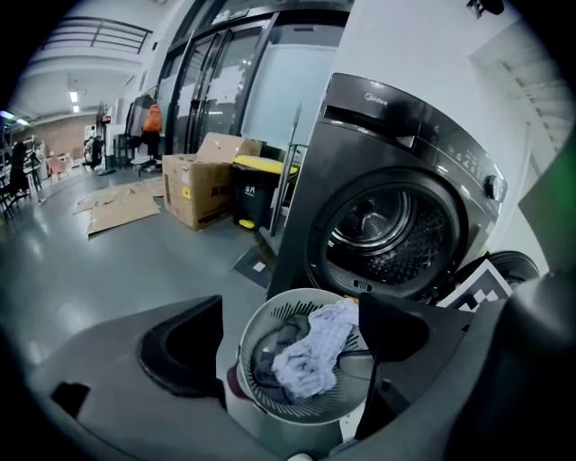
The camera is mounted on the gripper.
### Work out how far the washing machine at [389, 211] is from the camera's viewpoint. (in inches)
26.0

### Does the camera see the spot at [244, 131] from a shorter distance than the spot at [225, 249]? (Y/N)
N

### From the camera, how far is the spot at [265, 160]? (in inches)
34.5

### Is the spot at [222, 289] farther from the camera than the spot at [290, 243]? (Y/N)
Y

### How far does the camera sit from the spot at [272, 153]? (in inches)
56.0

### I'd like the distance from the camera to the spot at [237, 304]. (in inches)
21.9

